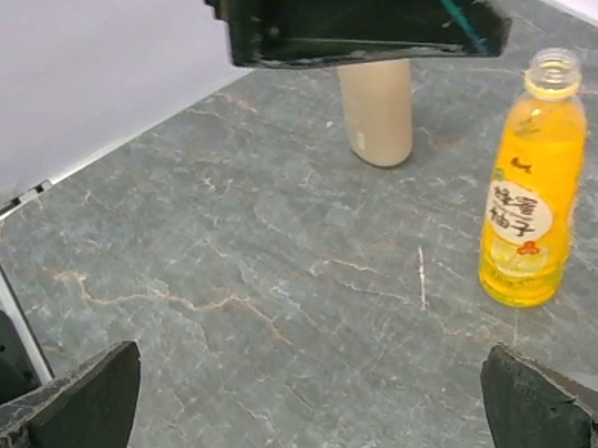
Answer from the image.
Input: Suppose the beige pump-top soap bottle at (376, 88) is centered in the frame; which way should the camera turn to center the yellow juice bottle at (526, 237) instead, left or right?
Output: right
Input: To put the beige pump-top soap bottle at (376, 88) on the opposite side of the yellow juice bottle at (526, 237) in the camera's view, should it be moved left or right?
Output: right
